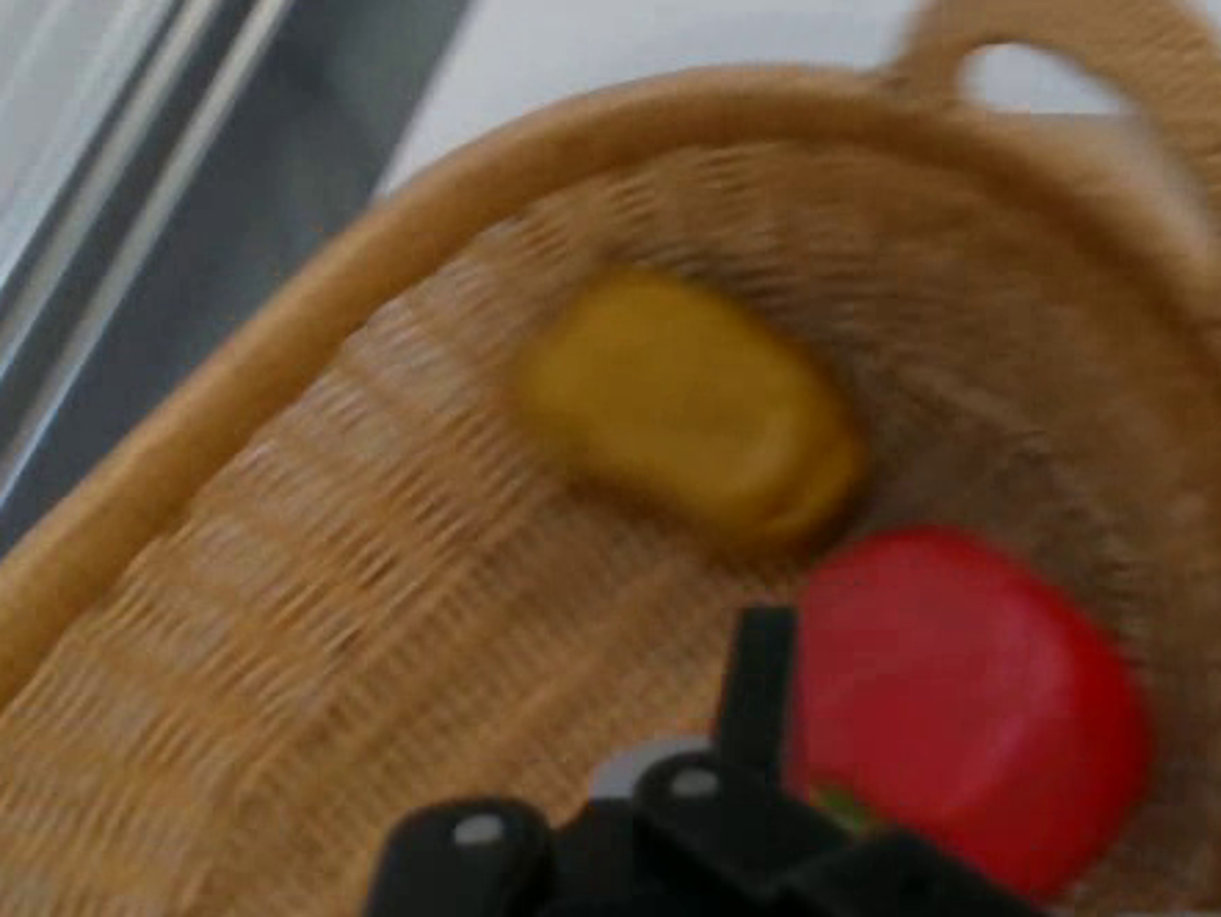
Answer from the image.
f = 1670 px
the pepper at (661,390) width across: 5 cm
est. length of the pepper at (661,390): 9 cm
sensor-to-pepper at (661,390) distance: 39 cm
